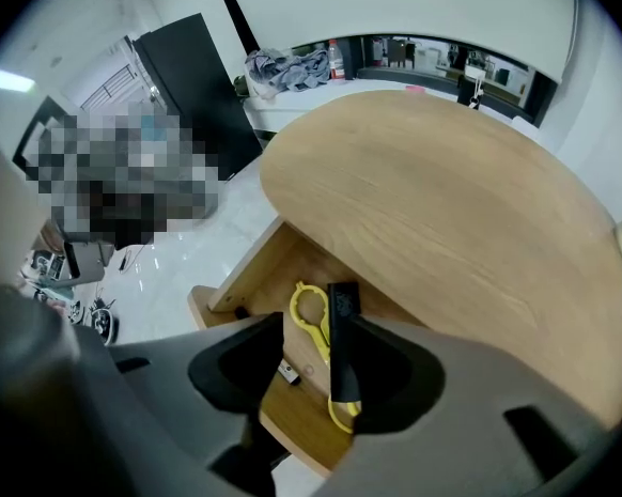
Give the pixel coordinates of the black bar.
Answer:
(341, 341)

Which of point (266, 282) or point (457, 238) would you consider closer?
point (457, 238)

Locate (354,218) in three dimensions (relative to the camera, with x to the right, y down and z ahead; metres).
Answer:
(0.039, -0.027, 0.142)

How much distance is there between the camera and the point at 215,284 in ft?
2.392

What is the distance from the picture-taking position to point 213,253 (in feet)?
2.625

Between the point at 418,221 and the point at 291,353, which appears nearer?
the point at 418,221

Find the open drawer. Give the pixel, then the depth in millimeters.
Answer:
(282, 270), 263 millimeters

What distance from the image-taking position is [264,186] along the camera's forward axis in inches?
7.58

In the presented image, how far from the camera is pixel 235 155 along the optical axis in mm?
965

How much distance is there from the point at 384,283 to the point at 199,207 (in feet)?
3.751

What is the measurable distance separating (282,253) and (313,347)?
148 millimetres

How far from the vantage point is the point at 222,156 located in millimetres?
907

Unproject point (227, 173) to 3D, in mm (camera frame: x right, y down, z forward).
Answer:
(-598, -520, 999)

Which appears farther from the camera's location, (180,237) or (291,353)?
(180,237)

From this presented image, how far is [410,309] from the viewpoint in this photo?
0.327ft

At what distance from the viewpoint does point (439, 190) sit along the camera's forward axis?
133 millimetres

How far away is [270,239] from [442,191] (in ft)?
0.709

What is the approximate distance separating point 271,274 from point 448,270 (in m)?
0.236

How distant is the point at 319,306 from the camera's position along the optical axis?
0.229 m
